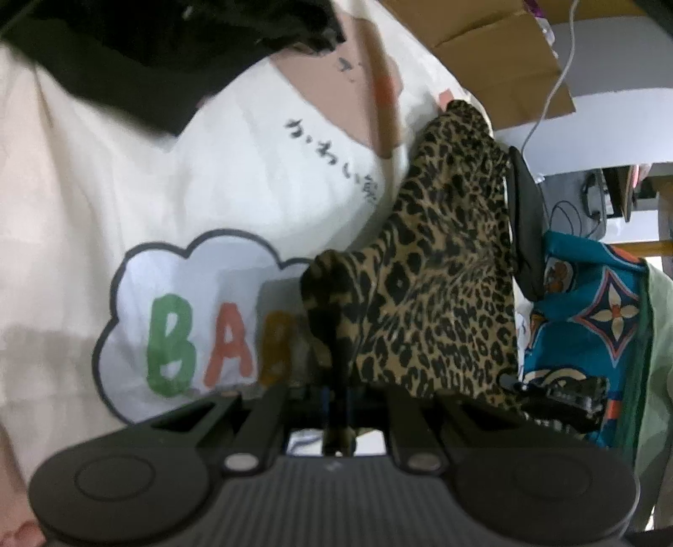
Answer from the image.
Question: Need depth of the teal patterned fabric at 597,311 from the camera. (in meters)
Answer: 0.511m

Question: Tell me how far into the scene the spot at pixel 120,293 sits, measured from the camera. (in meters)
Answer: 0.123m

Question: How far away does the spot at pixel 544,336 sit from the point where this was shot? (in meters)
Answer: 0.618m

Question: Which is the more faraway one, the spot at pixel 96,99 or the spot at pixel 519,288?
Answer: The spot at pixel 519,288

Question: Can you measure the teal patterned fabric at 597,311 to the spot at pixel 96,99? (in meters)
Answer: 0.833m

